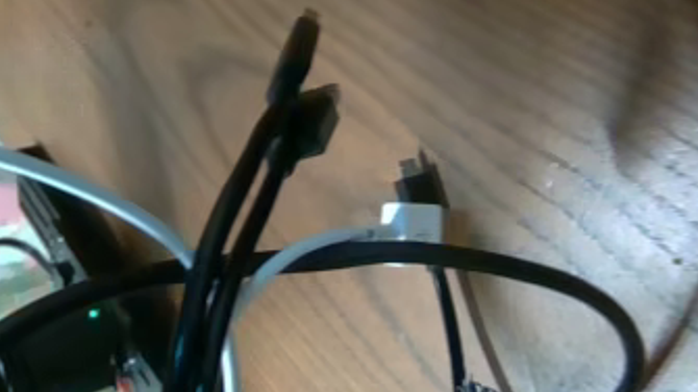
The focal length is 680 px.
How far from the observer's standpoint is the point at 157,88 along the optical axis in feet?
1.150

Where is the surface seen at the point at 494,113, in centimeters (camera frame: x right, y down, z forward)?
(4.0, -2.3, 19.9)

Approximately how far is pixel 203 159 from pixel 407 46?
14.8cm

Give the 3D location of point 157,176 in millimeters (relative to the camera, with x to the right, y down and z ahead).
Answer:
(-110, -11, 377)

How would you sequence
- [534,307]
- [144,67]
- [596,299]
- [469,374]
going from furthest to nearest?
[144,67]
[469,374]
[534,307]
[596,299]

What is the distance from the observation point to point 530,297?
20.4cm

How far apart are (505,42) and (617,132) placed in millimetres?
38

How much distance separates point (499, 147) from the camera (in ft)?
0.657

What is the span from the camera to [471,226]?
0.702 ft

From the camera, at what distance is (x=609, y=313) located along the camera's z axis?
182 millimetres

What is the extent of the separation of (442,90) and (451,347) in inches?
3.26

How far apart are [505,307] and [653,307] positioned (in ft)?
0.145

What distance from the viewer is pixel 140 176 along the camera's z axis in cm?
39.5

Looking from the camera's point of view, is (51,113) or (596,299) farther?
(51,113)

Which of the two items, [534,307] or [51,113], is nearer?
[534,307]

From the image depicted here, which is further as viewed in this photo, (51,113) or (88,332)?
(51,113)

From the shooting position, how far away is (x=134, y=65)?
367 millimetres

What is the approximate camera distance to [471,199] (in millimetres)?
212

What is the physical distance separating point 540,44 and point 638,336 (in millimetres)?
78

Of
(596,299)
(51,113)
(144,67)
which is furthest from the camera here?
(51,113)

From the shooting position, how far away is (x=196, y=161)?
1.107ft

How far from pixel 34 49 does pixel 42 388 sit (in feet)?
0.854

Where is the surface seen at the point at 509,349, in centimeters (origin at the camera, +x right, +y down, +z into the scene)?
(4.8, 4.7, 21.5)
